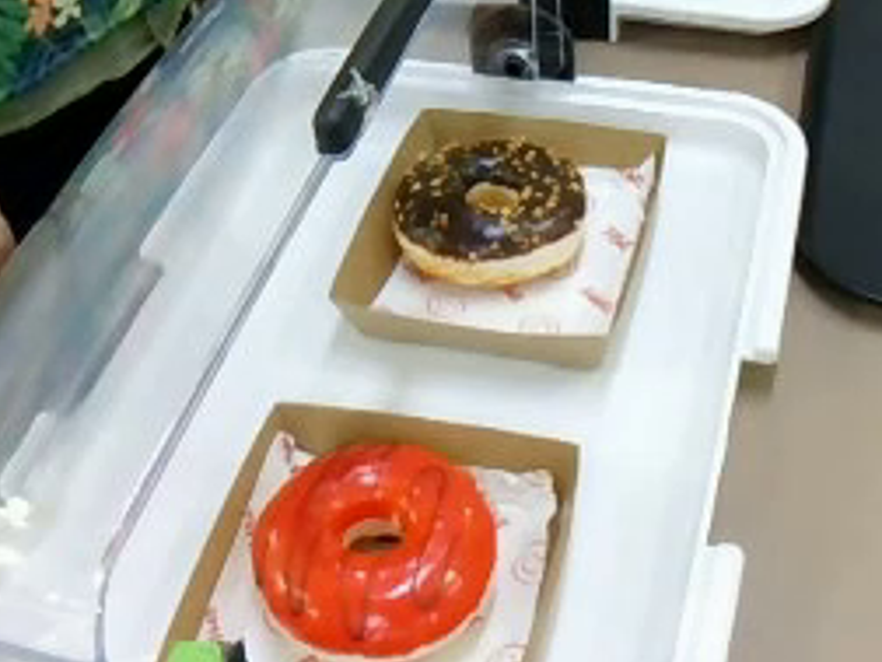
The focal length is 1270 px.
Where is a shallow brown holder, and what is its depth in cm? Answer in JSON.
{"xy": [593, 145], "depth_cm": 64.3}
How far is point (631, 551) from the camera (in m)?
0.490
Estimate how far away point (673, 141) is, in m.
0.662
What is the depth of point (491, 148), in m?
0.624
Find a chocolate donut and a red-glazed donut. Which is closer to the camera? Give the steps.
Chocolate donut: pixel (491, 211), depth ≈ 59.8 cm
Red-glazed donut: pixel (376, 548), depth ≈ 47.0 cm
Compare the depths: 47.0 < 59.8
Closer: red-glazed donut
